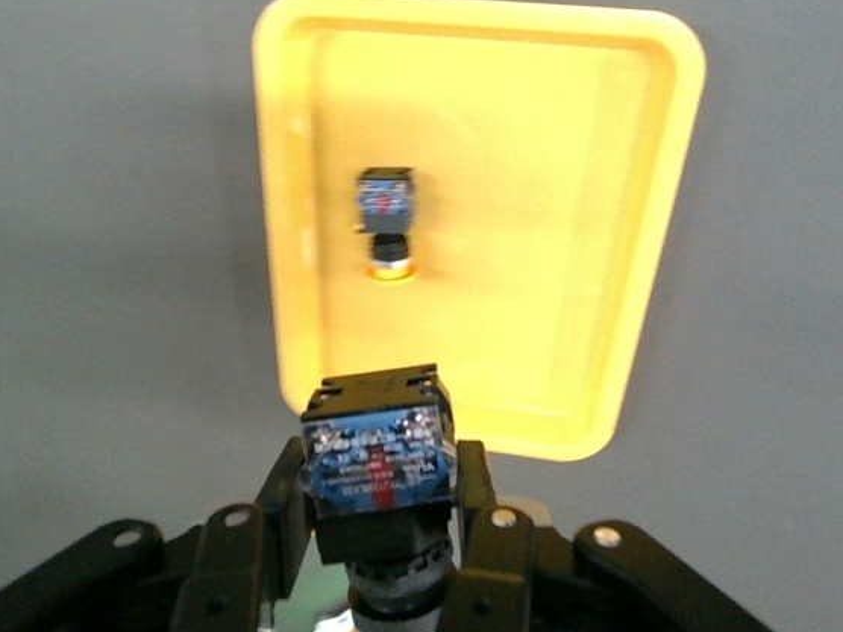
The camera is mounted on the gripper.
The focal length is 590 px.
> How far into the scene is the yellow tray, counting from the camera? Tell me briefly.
Estimated at 38.4 cm.
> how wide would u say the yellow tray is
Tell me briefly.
Something like 26.9 cm.
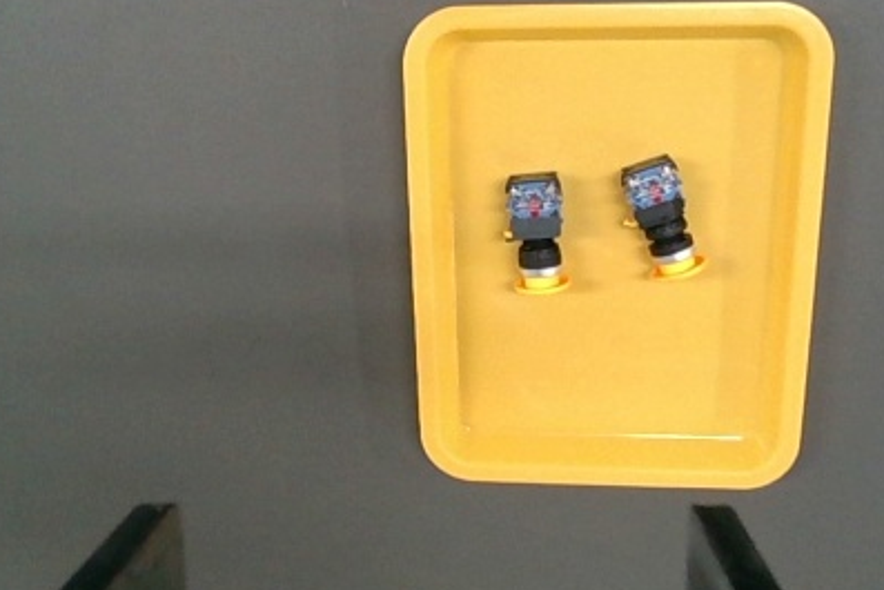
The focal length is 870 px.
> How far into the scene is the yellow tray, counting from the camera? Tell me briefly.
Estimated at 62.6 cm.
